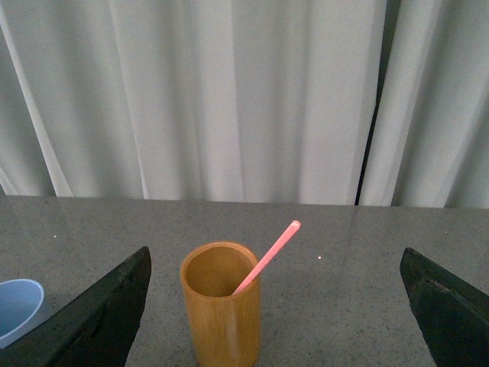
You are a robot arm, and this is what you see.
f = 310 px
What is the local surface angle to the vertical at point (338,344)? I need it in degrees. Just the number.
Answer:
90
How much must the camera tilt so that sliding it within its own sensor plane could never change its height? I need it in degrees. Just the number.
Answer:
61
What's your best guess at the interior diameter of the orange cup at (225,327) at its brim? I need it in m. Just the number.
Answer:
0.076
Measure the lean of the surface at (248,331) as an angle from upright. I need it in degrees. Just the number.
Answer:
0
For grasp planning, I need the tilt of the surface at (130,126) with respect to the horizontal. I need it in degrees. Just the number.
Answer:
90
